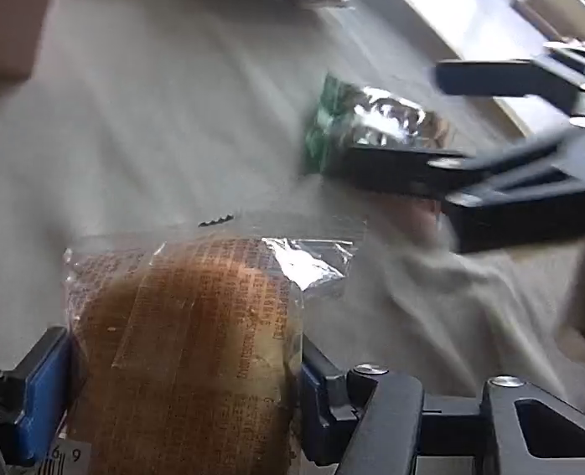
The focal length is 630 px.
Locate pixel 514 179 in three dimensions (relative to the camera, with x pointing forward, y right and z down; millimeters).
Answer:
(196, 73, -18)

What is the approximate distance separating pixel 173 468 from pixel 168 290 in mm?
33

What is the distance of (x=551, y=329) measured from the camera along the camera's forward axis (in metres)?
0.286

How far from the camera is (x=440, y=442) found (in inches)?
3.91

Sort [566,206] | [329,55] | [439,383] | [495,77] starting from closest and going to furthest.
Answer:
[566,206], [439,383], [495,77], [329,55]

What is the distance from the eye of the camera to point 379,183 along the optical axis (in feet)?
0.786

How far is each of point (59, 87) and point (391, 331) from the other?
168 millimetres

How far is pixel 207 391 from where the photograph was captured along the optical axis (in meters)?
0.109

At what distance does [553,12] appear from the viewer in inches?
96.43

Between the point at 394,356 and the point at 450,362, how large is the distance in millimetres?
28

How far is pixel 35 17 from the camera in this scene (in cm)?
22.1

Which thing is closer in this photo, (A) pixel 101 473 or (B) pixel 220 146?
(A) pixel 101 473

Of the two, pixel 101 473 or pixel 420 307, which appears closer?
pixel 101 473

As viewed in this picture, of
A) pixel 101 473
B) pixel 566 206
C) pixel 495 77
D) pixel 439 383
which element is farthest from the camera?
pixel 495 77

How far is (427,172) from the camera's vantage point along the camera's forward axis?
0.218 meters

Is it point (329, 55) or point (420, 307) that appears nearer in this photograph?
point (420, 307)

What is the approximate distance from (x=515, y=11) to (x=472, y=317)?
2.512 meters

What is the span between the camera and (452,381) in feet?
0.778

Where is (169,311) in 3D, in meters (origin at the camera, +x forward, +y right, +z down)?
(0.114, -0.022, 0.014)

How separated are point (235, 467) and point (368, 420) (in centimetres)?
3.1

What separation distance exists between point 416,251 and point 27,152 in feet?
0.555

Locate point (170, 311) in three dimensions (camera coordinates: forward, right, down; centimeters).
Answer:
(11.4, -2.2, 1.4)

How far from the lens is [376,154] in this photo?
23.6 cm
